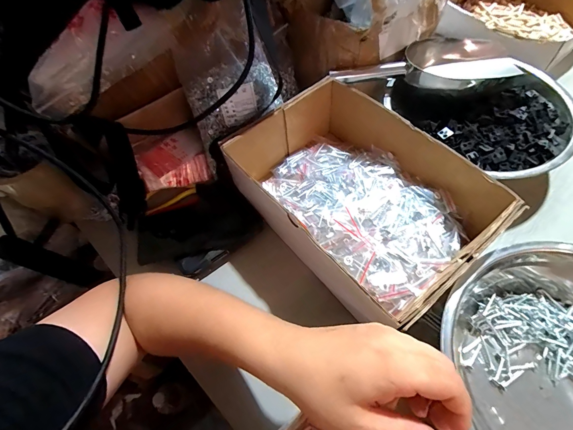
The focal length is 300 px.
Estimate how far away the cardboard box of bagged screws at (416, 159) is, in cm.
38.2
